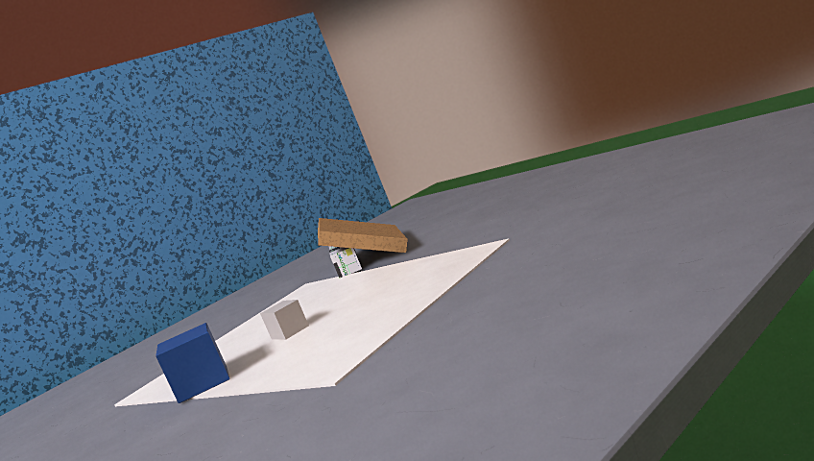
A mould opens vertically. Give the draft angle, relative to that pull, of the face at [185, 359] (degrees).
0 degrees
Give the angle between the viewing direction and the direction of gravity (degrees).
81 degrees
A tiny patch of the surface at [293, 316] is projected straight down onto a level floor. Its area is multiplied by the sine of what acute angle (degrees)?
0 degrees
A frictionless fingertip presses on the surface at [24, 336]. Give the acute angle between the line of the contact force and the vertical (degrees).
90 degrees
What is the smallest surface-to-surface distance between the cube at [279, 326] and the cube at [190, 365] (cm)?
6cm
